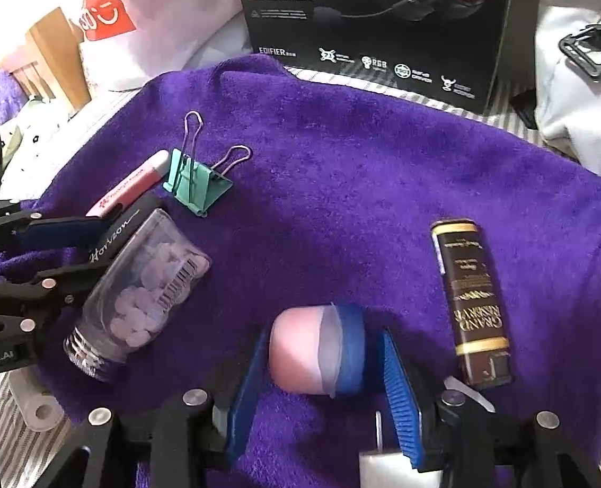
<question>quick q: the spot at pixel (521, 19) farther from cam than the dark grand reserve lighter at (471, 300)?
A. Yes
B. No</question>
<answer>A. Yes</answer>
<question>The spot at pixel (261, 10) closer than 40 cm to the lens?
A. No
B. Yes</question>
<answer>B. Yes</answer>
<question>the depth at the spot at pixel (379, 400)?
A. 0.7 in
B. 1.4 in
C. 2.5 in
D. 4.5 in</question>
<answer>D. 4.5 in</answer>
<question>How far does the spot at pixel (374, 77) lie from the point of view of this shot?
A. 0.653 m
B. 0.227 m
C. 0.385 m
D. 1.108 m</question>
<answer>B. 0.227 m</answer>
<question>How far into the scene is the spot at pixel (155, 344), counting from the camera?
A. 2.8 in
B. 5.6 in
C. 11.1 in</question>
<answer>B. 5.6 in</answer>
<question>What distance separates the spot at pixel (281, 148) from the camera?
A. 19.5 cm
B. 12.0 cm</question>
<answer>A. 19.5 cm</answer>
